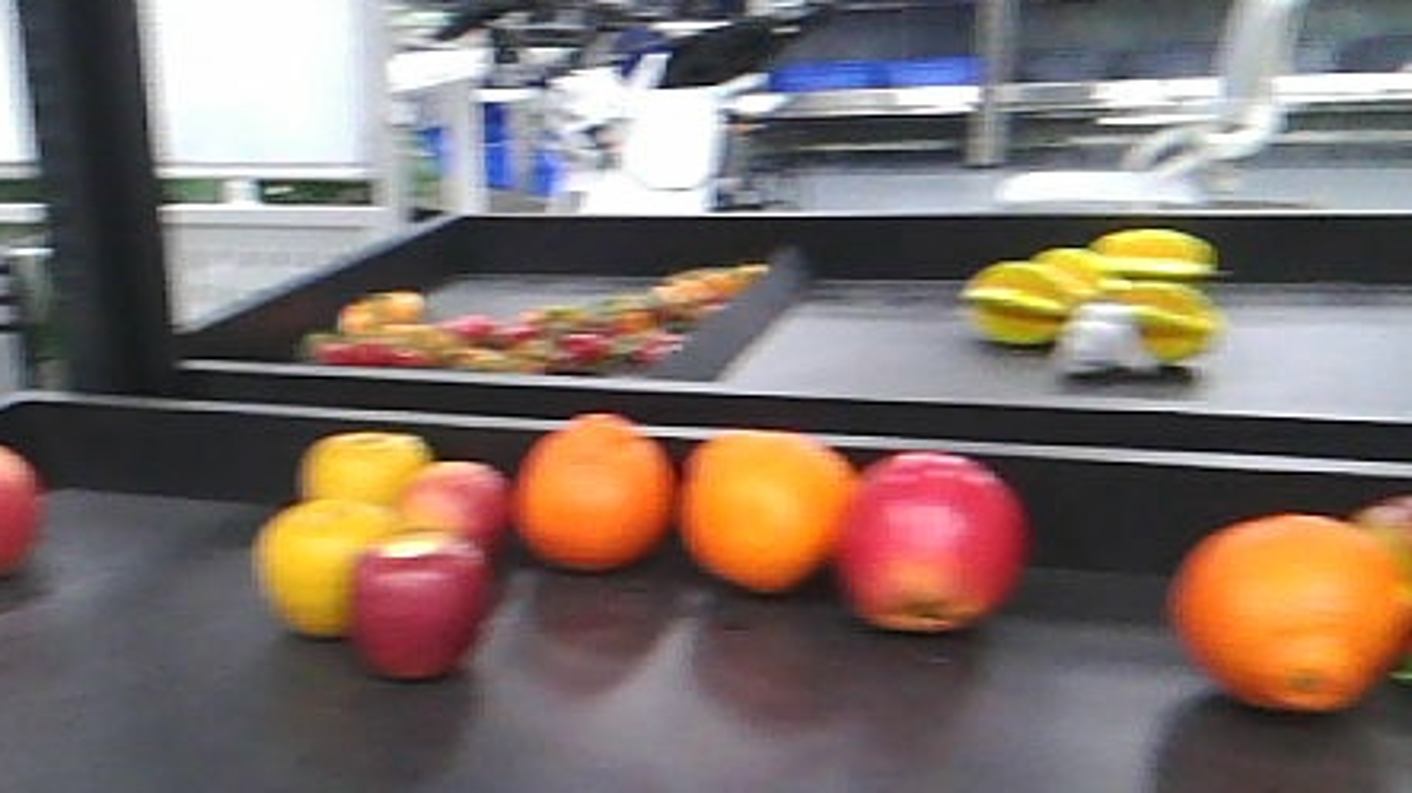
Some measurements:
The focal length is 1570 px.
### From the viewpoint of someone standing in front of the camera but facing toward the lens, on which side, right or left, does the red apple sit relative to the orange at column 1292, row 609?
Right.

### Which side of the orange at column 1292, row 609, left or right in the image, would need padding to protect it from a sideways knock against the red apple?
Left.

